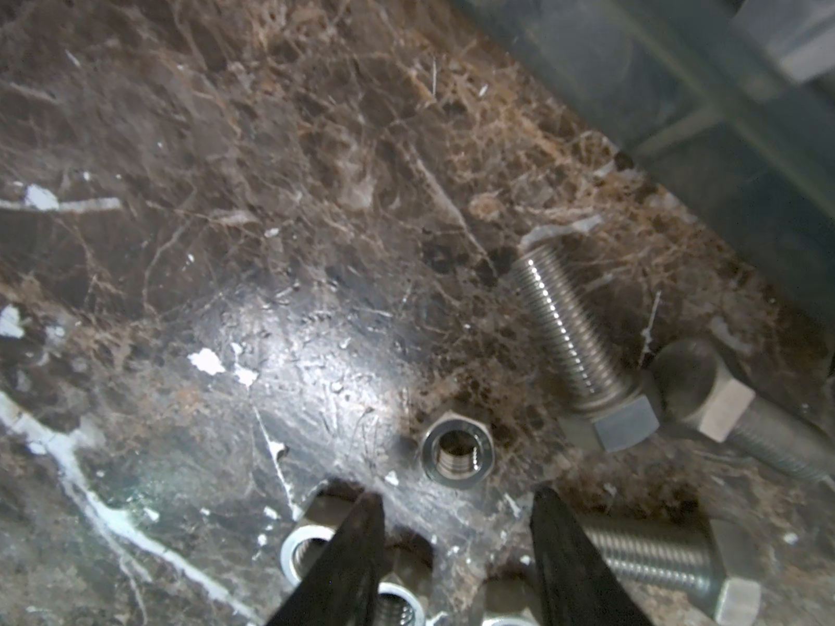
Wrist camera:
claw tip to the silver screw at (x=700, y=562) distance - 6.8 centimeters.
